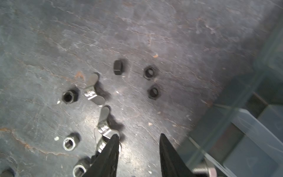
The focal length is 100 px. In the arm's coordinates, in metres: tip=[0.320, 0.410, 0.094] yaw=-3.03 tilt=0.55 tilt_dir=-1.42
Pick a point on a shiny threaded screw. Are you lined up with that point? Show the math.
Shiny threaded screw: at (200, 169)
Going straight down, the gripper lands at: (139, 119)
Gap right in the picture ≈ 0.092 m
Gap up in the picture ≈ -0.065 m
Picture right, in the arm's axes = (cos(yaw), sin(yaw)) = (cos(-3.03), sin(-3.03)) = (-0.994, -0.111)
Picture up, in the arm's axes = (-sin(yaw), cos(yaw)) = (0.111, -0.994)
Move = gap right · picture right + gap up · picture up = 0.092 · (-0.994, -0.111) + (-0.065) · (0.111, -0.994) = (-0.099, 0.054) m
New position = tip + move = (0.320, 0.410) + (-0.099, 0.054) = (0.221, 0.464) m
Distance to move = √((-0.099)² + 0.054²) = 0.113 m
Lined up (within 0.02 m)? 0.113 ≥ 0.02, so no
